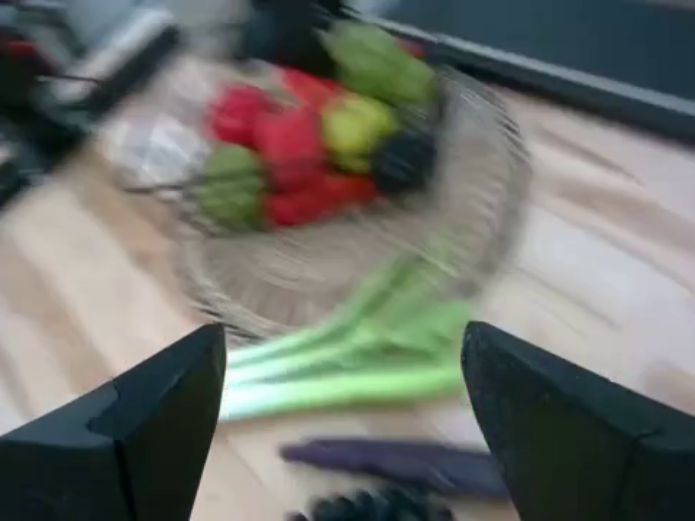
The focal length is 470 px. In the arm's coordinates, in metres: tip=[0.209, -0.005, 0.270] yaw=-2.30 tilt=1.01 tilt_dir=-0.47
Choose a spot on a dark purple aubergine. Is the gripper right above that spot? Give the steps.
Dark purple aubergine: at (453, 471)
Spot straight below the gripper: (461, 497)
Offset right in the picture ≈ -0.002 m
Offset up in the picture ≈ 0.016 m
Picture right, in the arm's axes = (cos(yaw), sin(yaw)) = (cos(-2.30), sin(-2.30)) = (-0.666, -0.746)
Picture up, in the arm's axes = (-sin(yaw), cos(yaw)) = (0.746, -0.666)
Move = offset right × picture right + offset up × picture up = -0.002 × (-0.666, -0.746) + 0.016 × (0.746, -0.666) = (0.013, -0.009) m
Goal = tip + move = (0.209, -0.005) + (0.013, -0.009) = (0.222, -0.014) m
Length of the move = √(0.013² + (-0.009)²) = 0.016 m
Lined up (within 0.02 m)? 0.016 < 0.02, so yes
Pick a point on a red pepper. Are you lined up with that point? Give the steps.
Red pepper: at (242, 102)
Spot straight below the gripper: (461, 497)
Offset right in the picture ≈ -0.151 m
Offset up in the picture ≈ 0.380 m
Picture right, in the arm's axes = (cos(yaw), sin(yaw)) = (cos(-2.30), sin(-2.30)) = (-0.666, -0.746)
Picture up, in the arm's axes = (-sin(yaw), cos(yaw)) = (0.746, -0.666)
Move = offset right × picture right + offset up × picture up = -0.151 × (-0.666, -0.746) + 0.380 × (0.746, -0.666) = (0.384, -0.140) m
Goal = tip + move = (0.209, -0.005) + (0.384, -0.140) = (0.593, -0.145) m
Length of the move = √(0.384² + (-0.140)²) = 0.409 m
Lined up (within 0.02 m)? 0.409 ≥ 0.02, so no
